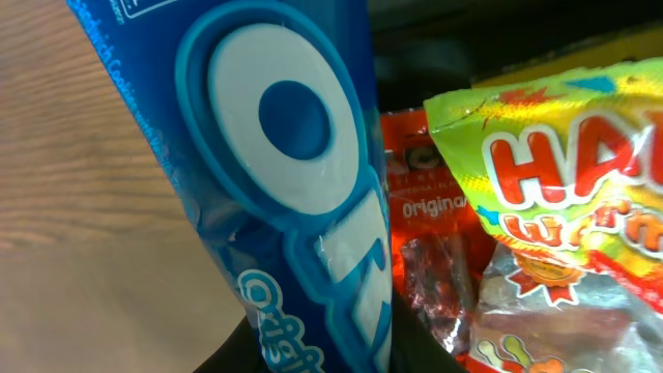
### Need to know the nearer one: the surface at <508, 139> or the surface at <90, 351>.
The surface at <508, 139>.

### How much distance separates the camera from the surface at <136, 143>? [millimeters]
246 millimeters.

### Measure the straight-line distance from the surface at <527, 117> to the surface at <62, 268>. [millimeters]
399 millimeters.

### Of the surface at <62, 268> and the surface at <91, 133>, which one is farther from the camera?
The surface at <62, 268>.

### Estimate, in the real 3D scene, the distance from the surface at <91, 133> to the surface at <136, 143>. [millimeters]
41 millimeters.

